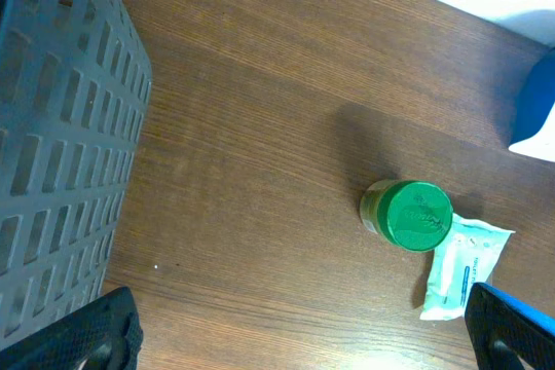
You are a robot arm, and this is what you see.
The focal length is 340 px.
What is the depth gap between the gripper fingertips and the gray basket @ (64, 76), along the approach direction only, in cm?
About 9.7 centimeters.
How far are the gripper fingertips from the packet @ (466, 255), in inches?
About 13.7 inches.
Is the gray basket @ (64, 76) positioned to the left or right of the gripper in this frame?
Left.
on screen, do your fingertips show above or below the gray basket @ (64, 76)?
Below.
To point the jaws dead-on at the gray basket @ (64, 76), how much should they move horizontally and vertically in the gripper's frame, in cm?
Left 11.7 centimeters, up 4.9 centimeters.
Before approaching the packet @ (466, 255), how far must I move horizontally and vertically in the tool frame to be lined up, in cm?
Right 18.7 centimeters, down 16.9 centimeters.
